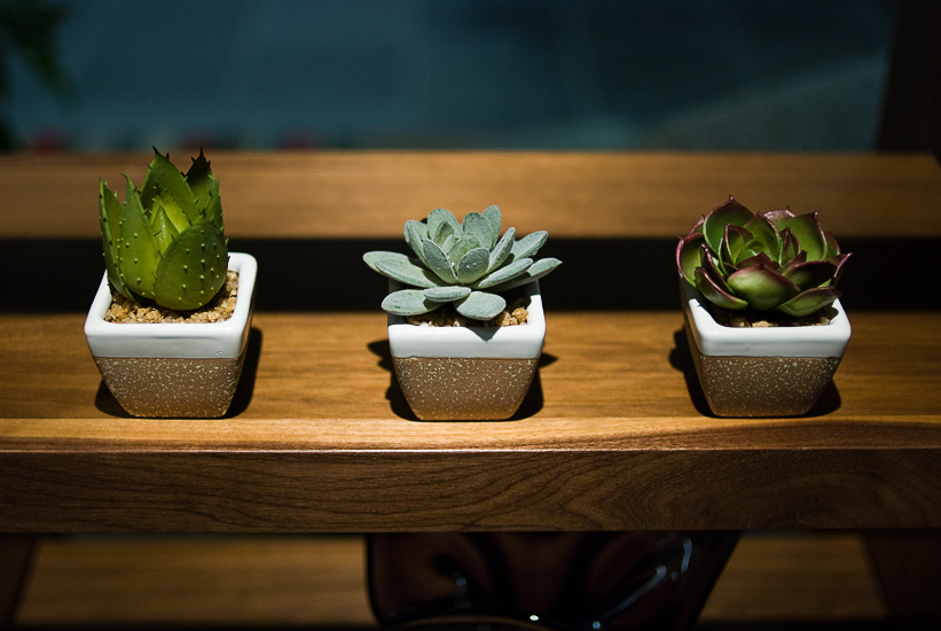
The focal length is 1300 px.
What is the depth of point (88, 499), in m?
0.564
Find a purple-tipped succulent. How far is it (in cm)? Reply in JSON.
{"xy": [761, 261], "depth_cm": 54.2}
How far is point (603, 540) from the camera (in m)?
0.706
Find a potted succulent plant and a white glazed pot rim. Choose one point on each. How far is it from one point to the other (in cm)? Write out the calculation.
Potted succulent plant: at (170, 296), depth ≈ 54.6 cm
White glazed pot rim: at (174, 333), depth ≈ 53.7 cm
Gap across the image ≈ 1.6 cm
Depth gap = 54.6 − 53.7 = 0.9 cm
Distance = √(gap across the image² + depth gap²) = √(1.6² + 0.9²) = 1.8 cm
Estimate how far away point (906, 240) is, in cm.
70.1
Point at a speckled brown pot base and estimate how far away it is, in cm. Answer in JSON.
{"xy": [761, 382], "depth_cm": 56.0}
